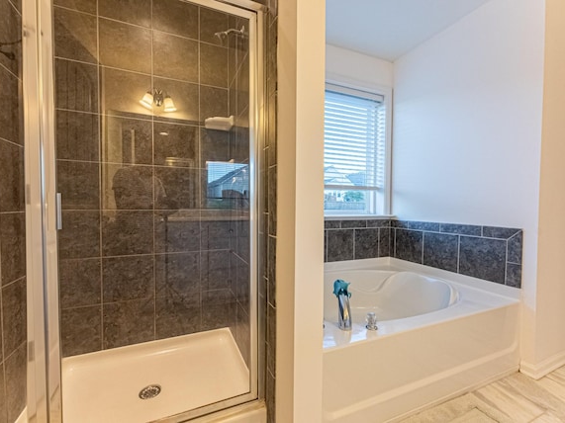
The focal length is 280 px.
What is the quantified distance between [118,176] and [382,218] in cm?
222

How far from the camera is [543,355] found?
1741 mm

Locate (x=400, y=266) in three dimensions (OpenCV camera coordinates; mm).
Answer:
(1088, 509, 2578)

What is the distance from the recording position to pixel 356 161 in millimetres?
2679

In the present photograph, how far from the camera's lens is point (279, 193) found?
1069 mm

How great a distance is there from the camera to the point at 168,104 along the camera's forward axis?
1.81 m

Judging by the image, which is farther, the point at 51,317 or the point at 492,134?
the point at 492,134

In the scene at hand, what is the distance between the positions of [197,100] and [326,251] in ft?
5.10

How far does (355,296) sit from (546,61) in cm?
200

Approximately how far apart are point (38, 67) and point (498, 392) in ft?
8.78

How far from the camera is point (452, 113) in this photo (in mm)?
2177

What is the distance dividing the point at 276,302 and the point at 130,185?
1.27m

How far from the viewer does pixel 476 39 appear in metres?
2.03

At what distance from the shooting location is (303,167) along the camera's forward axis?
3.17 ft

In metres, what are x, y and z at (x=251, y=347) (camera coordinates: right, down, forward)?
(-0.14, 0.63, 1.29)

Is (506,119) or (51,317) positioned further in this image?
(506,119)

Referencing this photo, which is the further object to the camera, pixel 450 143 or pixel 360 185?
pixel 360 185

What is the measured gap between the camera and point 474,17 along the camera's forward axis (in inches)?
80.0

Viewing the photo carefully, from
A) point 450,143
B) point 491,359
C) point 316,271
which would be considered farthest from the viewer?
point 450,143

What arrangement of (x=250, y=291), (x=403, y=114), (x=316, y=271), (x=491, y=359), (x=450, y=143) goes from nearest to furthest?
(x=316, y=271) → (x=250, y=291) → (x=491, y=359) → (x=450, y=143) → (x=403, y=114)

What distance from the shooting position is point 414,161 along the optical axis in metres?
2.50

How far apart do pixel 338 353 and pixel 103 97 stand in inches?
75.5

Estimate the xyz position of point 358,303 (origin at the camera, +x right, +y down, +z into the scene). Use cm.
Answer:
(65, 79, 237)
